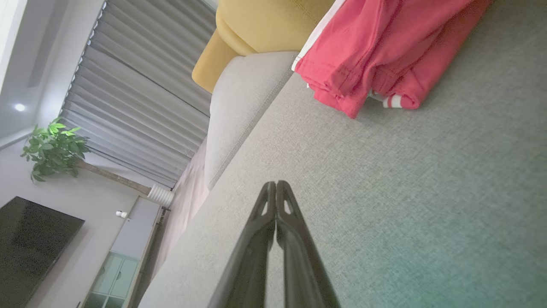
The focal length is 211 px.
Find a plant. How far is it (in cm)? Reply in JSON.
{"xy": [53, 147], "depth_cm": 272.1}
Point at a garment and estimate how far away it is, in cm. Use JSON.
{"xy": [385, 47], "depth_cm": 14.2}
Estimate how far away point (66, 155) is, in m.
2.868
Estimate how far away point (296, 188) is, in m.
0.217
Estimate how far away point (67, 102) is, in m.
3.154
